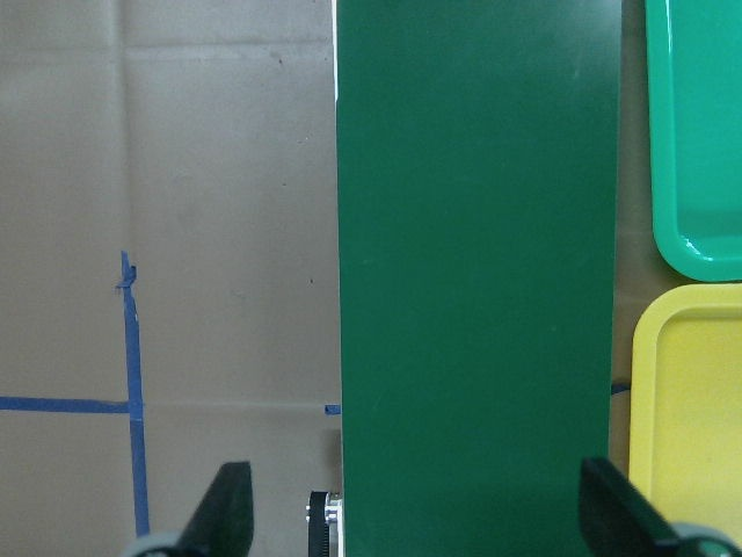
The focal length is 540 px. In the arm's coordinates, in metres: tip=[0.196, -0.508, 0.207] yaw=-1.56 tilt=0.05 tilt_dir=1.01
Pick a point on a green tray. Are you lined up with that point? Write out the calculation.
Green tray: at (693, 35)
Where the gripper would land: (407, 367)
Error right in the picture ~ 0.182 m
Error up in the picture ~ 0.198 m
Picture right, in the arm's axes = (cos(yaw), sin(yaw)) = (cos(-1.56), sin(-1.56)) = (0.011, -1.000)
Picture up, in the arm's axes = (-sin(yaw), cos(yaw)) = (1.000, 0.011)
Move = error right * picture right + error up * picture up = 0.182 * (0.011, -1.000) + 0.198 * (1.000, 0.011) = (0.200, -0.180) m
Target = tip + move = (0.196, -0.508) + (0.200, -0.180) = (0.396, -0.688) m
Distance to move = sqrt(0.200**2 + (-0.180)**2) = 0.269 m
Lined up (within 0.02 m)? 0.269 >= 0.02, so no
